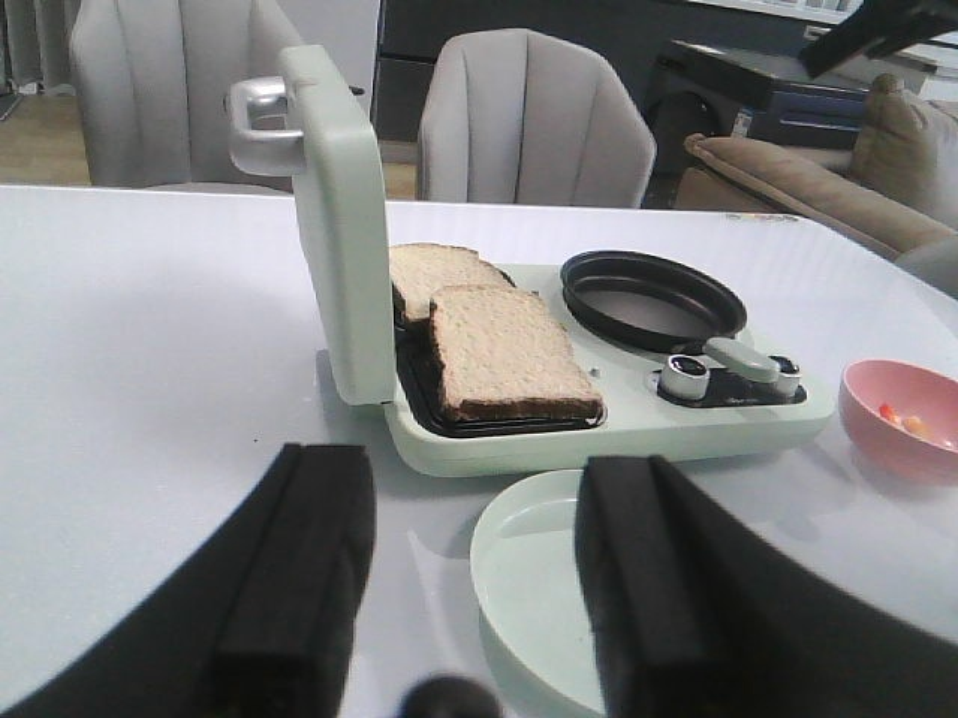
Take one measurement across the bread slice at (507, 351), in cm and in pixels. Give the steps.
Real size: about 9.9 cm
Edge pixels: (436, 353), (572, 351)
Size in the image = sqrt((572 - 436)^2 + (353 - 351)^2) = 136 px
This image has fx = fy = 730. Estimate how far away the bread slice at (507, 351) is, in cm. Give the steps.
Depth = focal length * real size / size in the image = 730 * 9.9 / 136 = 53.1 cm
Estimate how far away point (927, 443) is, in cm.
53.7
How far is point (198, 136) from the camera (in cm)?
165.8
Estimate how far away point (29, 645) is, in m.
0.354
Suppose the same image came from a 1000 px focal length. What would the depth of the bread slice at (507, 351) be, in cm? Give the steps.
Depth = focal length * real size / size in the image = 1000 * 9.9 / 136 = 72.8 cm
